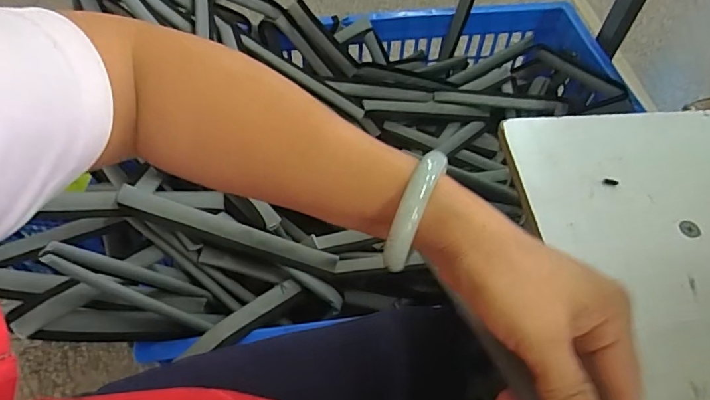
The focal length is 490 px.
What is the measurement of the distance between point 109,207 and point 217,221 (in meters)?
0.128

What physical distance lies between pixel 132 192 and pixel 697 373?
1.881 feet

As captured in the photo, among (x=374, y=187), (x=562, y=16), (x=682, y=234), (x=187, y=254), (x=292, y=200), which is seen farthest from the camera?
(x=562, y=16)

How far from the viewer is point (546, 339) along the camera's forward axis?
0.217 metres

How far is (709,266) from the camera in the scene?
0.353 metres

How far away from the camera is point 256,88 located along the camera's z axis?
280 mm

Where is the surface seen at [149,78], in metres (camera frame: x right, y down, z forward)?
(-0.115, -0.068, 0.274)

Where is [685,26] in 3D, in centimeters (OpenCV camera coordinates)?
(115.3, -60.6, 170.1)

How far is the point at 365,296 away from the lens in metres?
0.684

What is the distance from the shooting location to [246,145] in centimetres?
28.1

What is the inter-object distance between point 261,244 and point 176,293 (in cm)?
12.0

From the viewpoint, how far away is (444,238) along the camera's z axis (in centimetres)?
24.1

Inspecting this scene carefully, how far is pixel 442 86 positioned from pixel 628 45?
94.6 cm

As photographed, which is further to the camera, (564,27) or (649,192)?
(564,27)

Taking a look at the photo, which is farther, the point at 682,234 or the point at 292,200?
the point at 682,234

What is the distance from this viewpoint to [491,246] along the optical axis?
0.232m

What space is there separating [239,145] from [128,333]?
381 mm

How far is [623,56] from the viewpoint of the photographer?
156.5 cm

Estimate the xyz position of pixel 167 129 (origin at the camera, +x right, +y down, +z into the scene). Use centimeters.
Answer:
(-10.8, -4.0, 28.0)

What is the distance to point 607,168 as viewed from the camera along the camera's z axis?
0.402 metres

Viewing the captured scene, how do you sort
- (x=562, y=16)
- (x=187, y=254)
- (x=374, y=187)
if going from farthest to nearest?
(x=562, y=16) → (x=187, y=254) → (x=374, y=187)

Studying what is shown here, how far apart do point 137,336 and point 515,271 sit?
0.485 metres

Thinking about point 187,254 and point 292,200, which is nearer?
point 292,200
